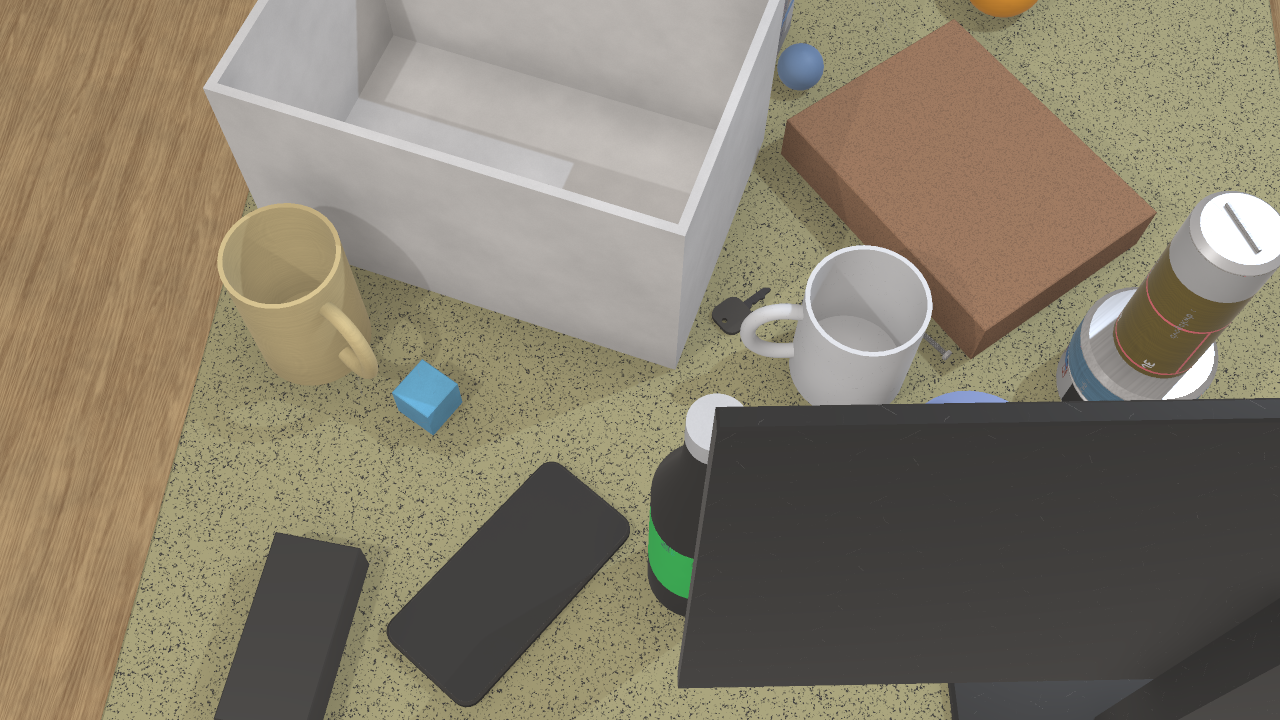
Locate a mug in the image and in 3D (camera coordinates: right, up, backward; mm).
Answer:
(856, 316), at (148, 30, -906)

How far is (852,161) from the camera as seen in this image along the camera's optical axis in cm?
91.7

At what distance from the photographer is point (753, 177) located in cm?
96.2

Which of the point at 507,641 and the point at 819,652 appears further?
the point at 507,641

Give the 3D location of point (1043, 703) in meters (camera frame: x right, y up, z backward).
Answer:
(0.239, -0.203, -0.786)

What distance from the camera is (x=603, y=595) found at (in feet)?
2.700

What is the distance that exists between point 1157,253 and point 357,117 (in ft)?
1.914

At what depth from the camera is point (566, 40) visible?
0.945 m

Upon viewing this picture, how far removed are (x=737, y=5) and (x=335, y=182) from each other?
279mm

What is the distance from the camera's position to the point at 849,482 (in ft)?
1.417

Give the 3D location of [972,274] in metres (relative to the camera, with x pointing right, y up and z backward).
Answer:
(0.220, 0.056, -0.878)

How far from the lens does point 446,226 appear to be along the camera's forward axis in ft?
2.715

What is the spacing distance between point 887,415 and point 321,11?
0.620 meters

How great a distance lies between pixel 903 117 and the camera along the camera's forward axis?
934 mm

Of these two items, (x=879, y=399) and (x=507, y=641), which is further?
(x=879, y=399)

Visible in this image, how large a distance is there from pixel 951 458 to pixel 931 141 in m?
0.552

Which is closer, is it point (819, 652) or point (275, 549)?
point (819, 652)

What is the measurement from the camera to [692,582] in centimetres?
53.8

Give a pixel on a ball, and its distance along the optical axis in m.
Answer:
[800, 66], 0.968 m
